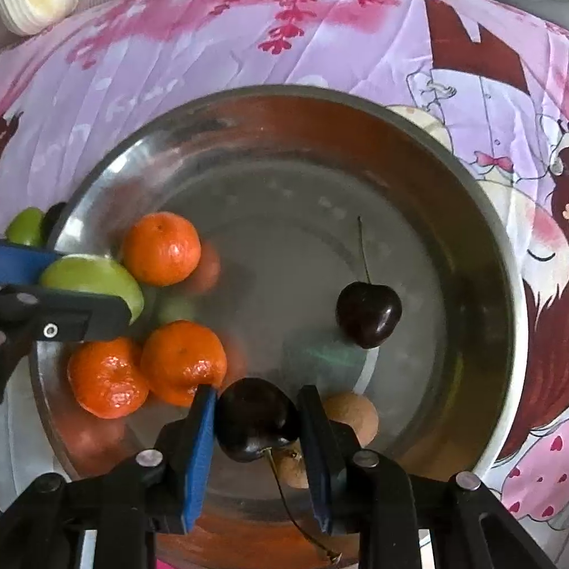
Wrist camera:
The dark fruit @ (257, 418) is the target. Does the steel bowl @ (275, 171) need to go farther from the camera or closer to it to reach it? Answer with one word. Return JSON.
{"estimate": "closer"}
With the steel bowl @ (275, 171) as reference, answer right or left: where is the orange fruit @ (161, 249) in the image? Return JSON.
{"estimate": "left"}
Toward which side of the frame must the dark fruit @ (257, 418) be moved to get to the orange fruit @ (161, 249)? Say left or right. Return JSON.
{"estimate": "left"}
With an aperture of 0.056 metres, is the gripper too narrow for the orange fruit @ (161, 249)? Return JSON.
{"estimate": false}
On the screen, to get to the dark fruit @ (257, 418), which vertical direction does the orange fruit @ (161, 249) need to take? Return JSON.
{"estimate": "down"}
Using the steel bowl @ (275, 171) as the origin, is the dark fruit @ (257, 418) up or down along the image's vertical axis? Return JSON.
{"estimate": "down"}
